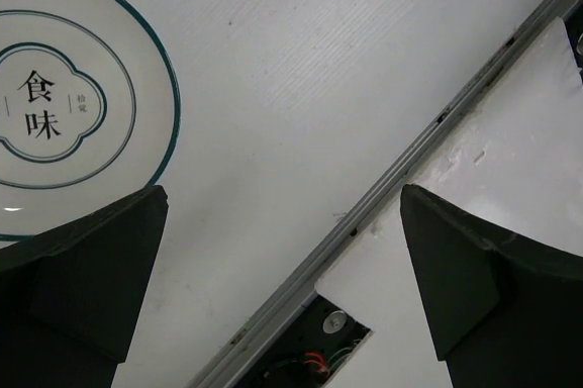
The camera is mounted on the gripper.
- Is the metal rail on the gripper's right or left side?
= left
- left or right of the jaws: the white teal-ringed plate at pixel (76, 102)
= left
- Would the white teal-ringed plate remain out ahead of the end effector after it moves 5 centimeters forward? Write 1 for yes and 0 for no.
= 1
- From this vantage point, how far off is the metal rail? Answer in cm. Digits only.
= 40.6
